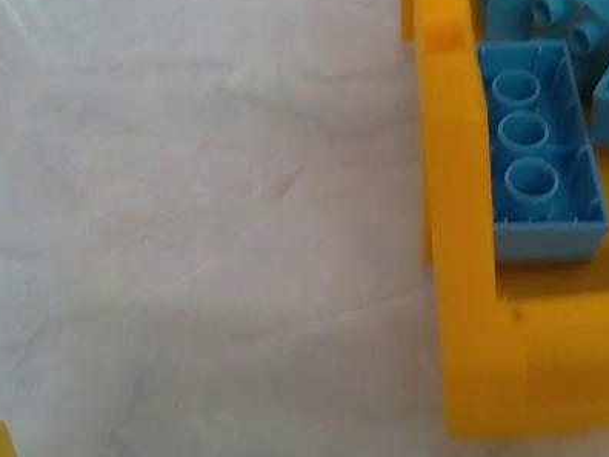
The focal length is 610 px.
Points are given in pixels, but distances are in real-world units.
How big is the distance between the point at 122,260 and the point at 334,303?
0.067 meters

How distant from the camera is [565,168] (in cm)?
15.6

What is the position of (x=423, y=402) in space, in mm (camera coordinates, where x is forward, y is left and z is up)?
(149, -30, -43)

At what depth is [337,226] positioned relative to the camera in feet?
0.594

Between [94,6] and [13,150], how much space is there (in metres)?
0.079

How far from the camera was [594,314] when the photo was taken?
0.110 metres

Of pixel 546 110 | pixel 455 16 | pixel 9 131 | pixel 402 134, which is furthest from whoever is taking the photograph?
pixel 9 131

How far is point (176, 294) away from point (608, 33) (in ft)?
0.464

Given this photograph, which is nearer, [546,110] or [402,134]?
[546,110]

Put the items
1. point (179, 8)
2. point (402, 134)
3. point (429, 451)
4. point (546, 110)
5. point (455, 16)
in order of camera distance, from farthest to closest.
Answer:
point (179, 8) → point (402, 134) → point (546, 110) → point (429, 451) → point (455, 16)

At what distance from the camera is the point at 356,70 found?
21.5 cm

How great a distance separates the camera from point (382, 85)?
20.9cm

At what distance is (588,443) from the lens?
0.456 feet

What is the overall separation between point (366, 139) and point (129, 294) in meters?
0.089

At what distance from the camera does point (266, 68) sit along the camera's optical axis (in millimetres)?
222

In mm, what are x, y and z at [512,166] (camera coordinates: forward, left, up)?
(150, -52, 15)

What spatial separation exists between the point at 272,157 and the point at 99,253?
63 millimetres

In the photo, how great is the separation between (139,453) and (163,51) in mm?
151

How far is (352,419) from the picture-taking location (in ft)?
0.492

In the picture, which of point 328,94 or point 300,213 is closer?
point 300,213

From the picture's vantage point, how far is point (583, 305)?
4.37 inches

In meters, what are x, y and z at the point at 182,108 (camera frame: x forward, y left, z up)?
(0.217, 0.044, 0.043)

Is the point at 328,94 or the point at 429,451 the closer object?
the point at 429,451
